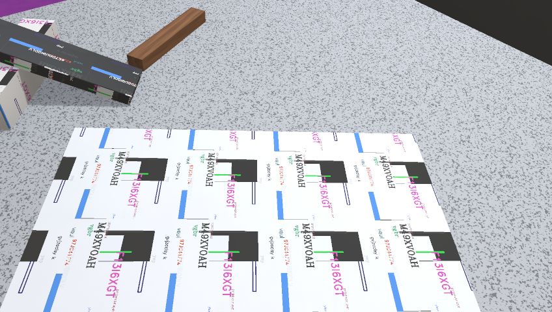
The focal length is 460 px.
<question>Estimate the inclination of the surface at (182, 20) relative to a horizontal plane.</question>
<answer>Approx. 0 degrees</answer>
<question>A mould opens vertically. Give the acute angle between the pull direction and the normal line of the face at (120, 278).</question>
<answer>Approx. 0 degrees</answer>
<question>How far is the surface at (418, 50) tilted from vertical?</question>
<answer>Approx. 90 degrees</answer>
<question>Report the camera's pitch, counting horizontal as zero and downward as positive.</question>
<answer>Approx. 44 degrees</answer>
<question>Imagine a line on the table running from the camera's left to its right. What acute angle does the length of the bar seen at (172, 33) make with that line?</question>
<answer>Approx. 65 degrees</answer>
